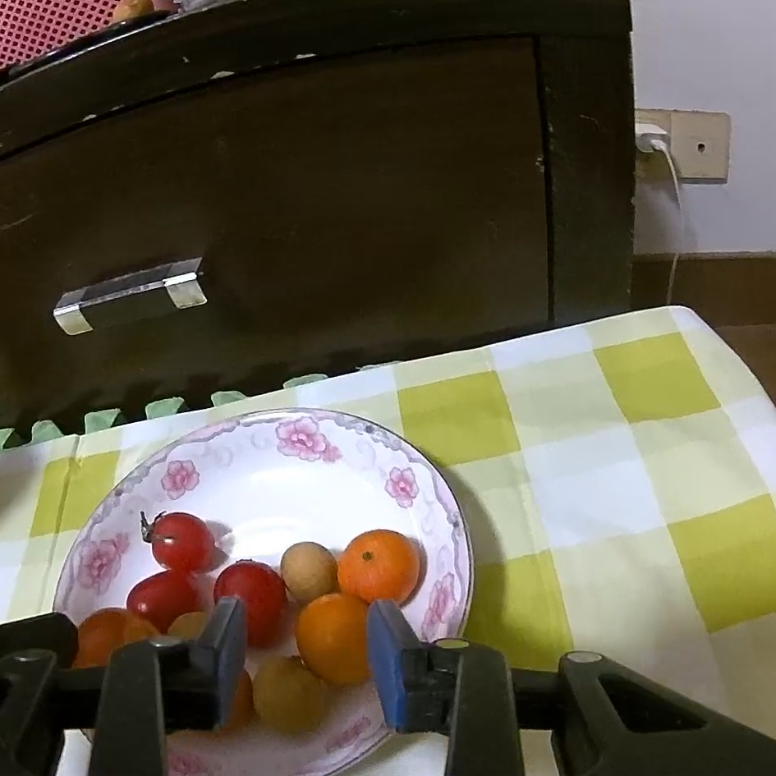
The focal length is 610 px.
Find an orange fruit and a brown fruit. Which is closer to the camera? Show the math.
Orange fruit: pixel (378, 567), depth: about 23.3 cm
Brown fruit: pixel (291, 700), depth: about 20.9 cm
Depths: 20.9 < 23.3
Closer to the camera: brown fruit
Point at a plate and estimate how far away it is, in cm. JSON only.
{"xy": [278, 477], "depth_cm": 30.0}
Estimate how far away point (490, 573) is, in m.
0.25
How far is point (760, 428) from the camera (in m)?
0.24
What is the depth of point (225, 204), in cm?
28.4
